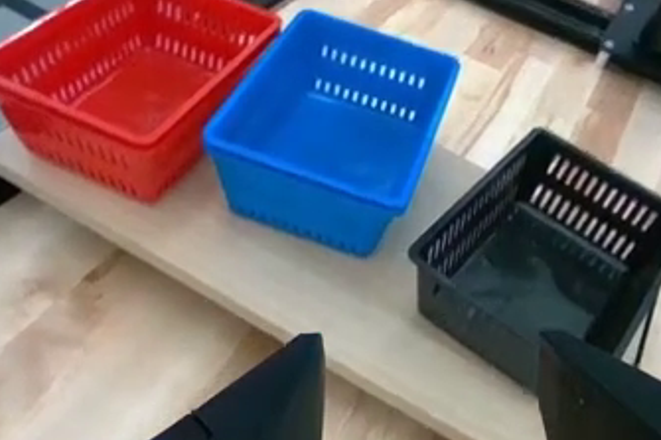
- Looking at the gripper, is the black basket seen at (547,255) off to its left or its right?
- In this image, the black basket seen at (547,255) sits on the gripper's right.
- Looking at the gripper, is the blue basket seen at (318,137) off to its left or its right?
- In this image, the blue basket seen at (318,137) sits on the gripper's left.
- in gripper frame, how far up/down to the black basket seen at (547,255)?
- The up/down move of the end effector in its own frame that lines it up with the black basket seen at (547,255) is 0.091 m down.
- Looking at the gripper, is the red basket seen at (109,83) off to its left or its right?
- In this image, the red basket seen at (109,83) sits on the gripper's left.
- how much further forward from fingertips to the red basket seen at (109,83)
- Projected onto the approach axis, the distance from the fingertips to the red basket seen at (109,83) comes to 0.343 m.
